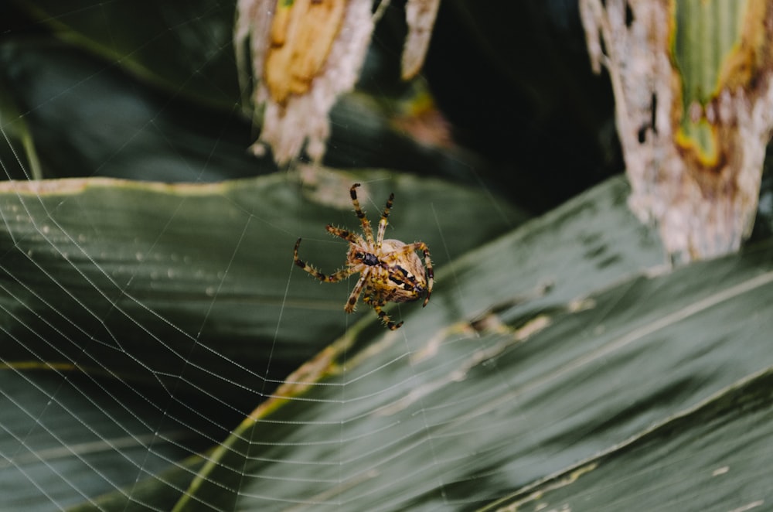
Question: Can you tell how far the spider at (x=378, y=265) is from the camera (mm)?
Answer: 175

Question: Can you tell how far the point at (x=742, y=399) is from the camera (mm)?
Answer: 159

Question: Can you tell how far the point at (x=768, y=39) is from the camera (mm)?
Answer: 159

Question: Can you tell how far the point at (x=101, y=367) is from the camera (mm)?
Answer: 147

